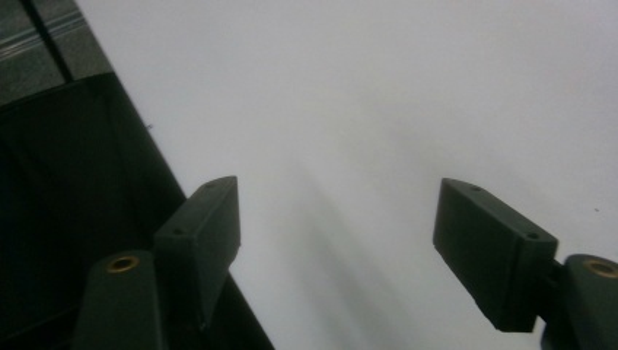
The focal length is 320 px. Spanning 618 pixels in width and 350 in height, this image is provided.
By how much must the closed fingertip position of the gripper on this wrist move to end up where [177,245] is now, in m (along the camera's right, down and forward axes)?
(-0.037, 0.009, -0.045)

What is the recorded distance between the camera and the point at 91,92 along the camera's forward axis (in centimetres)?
30.7

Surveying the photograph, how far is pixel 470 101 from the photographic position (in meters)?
0.203

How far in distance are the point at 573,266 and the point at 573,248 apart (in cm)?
13.0

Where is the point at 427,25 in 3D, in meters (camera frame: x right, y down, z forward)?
(0.088, -0.110, 0.231)

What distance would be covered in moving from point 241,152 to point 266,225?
0.047 m

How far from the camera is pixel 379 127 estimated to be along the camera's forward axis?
0.194m

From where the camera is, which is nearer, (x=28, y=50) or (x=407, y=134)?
(x=407, y=134)

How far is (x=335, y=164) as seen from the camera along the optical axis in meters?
0.183

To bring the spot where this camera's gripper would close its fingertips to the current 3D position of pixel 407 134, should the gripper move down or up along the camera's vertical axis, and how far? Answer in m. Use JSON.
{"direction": "up", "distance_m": 0.031}

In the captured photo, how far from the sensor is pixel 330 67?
0.699 ft

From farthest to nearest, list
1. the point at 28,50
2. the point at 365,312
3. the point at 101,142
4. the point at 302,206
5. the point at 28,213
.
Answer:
the point at 28,50
the point at 101,142
the point at 28,213
the point at 302,206
the point at 365,312

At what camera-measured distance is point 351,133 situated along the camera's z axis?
7.56 inches

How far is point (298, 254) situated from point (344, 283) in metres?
0.027

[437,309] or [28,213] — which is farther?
[28,213]

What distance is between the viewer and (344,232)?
0.548ft

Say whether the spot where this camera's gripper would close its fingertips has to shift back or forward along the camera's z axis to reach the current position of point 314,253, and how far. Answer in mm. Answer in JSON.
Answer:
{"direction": "forward", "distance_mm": 50}

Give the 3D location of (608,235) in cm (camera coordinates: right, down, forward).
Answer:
(16.1, 3.2, 16.9)

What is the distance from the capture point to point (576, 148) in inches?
7.51

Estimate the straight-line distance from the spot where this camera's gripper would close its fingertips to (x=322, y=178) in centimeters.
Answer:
6.7

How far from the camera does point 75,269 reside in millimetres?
225

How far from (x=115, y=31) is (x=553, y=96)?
0.303m

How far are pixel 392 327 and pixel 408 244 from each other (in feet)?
0.135

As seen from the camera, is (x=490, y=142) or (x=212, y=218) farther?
(x=490, y=142)

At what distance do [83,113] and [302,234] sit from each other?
258mm

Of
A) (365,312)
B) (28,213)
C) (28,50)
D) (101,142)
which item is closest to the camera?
(365,312)

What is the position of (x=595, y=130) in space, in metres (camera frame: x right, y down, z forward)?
(0.179, -0.028, 0.196)
